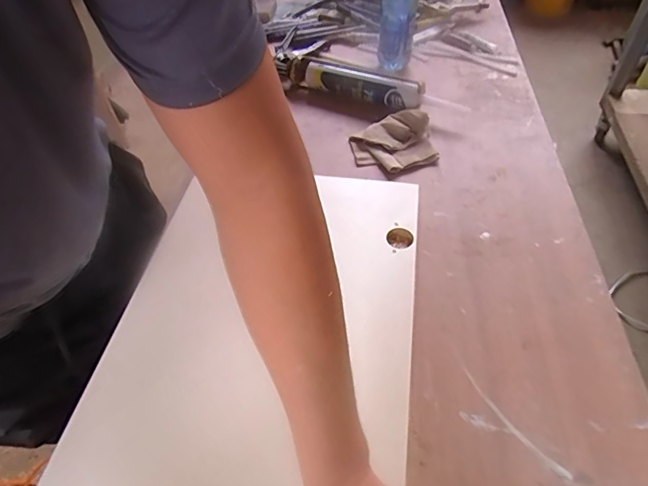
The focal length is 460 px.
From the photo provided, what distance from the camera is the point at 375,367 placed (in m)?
0.503

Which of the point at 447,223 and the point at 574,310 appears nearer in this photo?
the point at 574,310

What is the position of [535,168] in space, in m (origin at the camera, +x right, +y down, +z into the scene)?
(0.340, -0.120, 0.735)

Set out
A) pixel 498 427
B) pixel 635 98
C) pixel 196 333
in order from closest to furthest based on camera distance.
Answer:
pixel 498 427, pixel 196 333, pixel 635 98

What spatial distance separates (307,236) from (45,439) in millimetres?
536

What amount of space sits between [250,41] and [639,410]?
1.704ft

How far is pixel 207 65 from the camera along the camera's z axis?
0.269 metres

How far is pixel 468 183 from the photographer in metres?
0.709

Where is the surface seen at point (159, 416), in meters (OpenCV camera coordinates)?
(-0.174, 0.184, 0.486)

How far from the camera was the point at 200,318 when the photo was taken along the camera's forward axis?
529mm

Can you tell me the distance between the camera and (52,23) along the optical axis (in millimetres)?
241

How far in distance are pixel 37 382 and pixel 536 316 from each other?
1.985 ft

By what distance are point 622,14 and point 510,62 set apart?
193.2 centimetres

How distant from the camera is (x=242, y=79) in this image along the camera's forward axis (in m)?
0.282

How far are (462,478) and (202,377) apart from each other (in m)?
0.285

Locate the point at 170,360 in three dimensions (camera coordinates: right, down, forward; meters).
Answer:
(-0.173, 0.133, 0.517)

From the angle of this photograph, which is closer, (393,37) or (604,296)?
(604,296)

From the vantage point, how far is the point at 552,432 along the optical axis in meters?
0.469

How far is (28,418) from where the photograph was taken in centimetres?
57.4

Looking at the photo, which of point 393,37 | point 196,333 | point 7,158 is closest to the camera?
point 7,158

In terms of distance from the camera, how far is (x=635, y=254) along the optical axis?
159.6 centimetres

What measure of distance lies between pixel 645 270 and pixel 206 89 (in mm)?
1728
